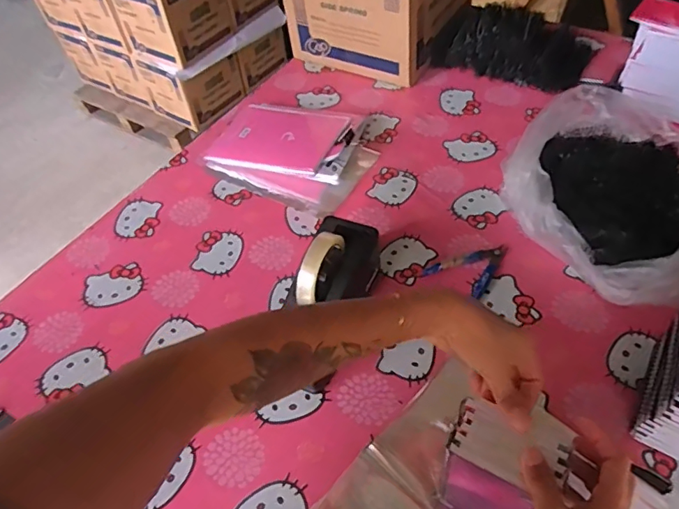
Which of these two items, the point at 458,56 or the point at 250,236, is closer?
the point at 250,236

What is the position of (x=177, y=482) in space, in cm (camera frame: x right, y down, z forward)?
(-17.7, 24.9, 57.5)

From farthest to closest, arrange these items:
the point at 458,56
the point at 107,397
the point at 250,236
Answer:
the point at 458,56 → the point at 250,236 → the point at 107,397

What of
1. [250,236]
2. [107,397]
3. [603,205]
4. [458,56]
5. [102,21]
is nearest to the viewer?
[107,397]

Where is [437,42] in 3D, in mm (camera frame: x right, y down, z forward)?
(199, -435, 1034)

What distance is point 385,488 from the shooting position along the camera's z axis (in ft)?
1.779

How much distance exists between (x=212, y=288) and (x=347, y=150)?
13.34 inches

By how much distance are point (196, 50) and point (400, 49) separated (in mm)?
1465

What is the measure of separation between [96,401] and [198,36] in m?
2.104

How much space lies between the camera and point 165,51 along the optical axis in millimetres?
2049

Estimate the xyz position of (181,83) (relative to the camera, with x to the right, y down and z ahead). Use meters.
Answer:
(-0.658, -0.717, 2.138)

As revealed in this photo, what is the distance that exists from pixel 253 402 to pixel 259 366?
3.7 cm

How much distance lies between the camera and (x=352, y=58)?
105.0 centimetres

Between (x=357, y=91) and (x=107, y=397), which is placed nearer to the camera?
(x=107, y=397)

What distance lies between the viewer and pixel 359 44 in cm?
100.2

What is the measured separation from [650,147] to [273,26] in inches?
80.86

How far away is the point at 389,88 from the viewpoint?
3.390ft

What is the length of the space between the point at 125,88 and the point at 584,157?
235.2 cm

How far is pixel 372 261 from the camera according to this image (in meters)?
0.697

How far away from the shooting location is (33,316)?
740 millimetres

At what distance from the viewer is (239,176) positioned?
35.12 inches

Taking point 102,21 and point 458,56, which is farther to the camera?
point 102,21

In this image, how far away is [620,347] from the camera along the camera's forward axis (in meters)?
0.628
